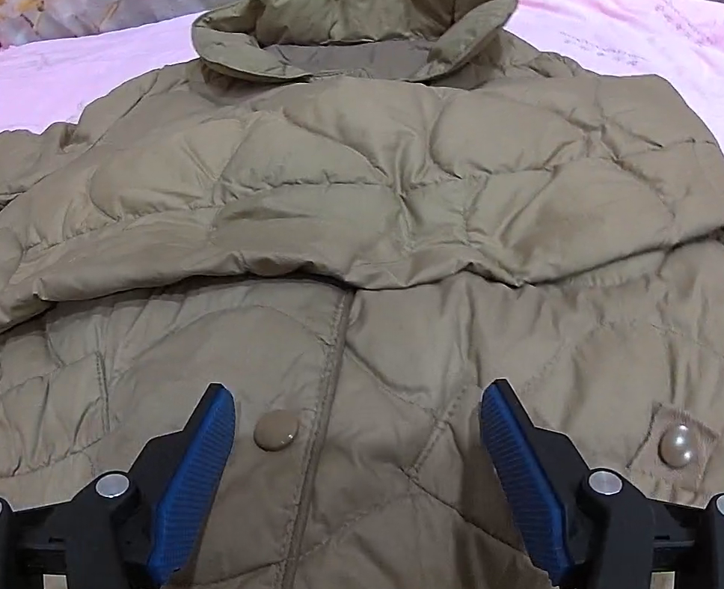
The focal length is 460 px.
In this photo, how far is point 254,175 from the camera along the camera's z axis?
0.688ft

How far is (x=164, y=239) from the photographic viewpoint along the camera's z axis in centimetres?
17.7

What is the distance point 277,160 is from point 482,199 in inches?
3.85

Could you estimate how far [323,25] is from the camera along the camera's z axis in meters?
0.349

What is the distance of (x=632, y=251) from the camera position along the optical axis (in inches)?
6.24

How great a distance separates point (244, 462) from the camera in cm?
11.0

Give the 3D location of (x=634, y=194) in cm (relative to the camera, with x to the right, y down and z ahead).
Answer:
(11.9, -4.3, 17.4)

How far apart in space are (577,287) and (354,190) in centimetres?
10.1

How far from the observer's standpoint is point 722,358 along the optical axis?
121 millimetres

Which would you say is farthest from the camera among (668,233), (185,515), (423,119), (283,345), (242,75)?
(242,75)

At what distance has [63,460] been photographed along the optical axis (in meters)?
0.108

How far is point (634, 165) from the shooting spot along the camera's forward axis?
18.9 centimetres

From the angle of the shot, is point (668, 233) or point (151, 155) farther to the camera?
point (151, 155)

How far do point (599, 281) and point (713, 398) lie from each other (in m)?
0.060

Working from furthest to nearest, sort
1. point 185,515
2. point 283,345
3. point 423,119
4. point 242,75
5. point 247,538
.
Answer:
point 242,75 > point 423,119 > point 283,345 > point 247,538 > point 185,515

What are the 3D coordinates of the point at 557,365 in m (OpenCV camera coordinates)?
(0.057, 0.021, 0.126)

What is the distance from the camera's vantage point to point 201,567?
90mm

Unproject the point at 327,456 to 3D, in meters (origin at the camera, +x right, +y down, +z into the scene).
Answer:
(-0.009, 0.040, 0.111)

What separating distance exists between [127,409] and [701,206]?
0.770 feet

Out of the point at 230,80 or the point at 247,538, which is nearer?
the point at 247,538

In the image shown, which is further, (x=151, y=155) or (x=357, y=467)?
(x=151, y=155)

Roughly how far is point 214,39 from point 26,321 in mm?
262

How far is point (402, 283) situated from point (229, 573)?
10.3cm
